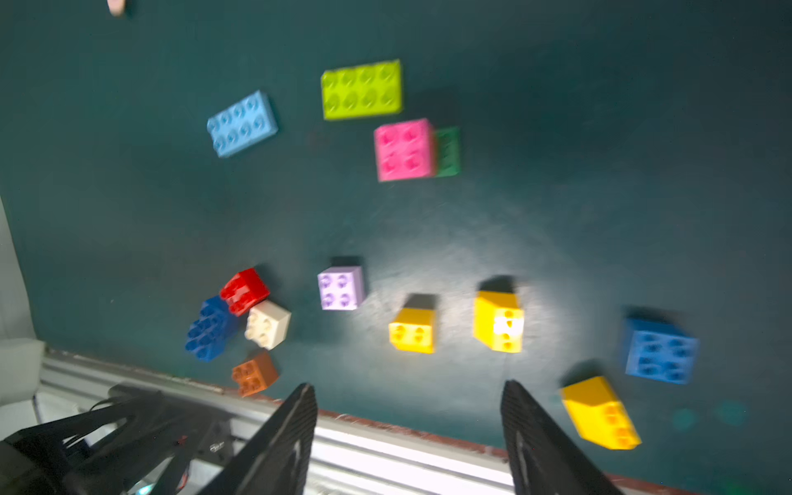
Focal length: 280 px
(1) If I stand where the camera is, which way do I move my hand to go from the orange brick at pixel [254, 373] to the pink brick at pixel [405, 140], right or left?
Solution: right
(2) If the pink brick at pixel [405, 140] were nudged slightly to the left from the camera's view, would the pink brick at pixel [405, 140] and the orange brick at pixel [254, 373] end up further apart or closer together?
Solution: closer together
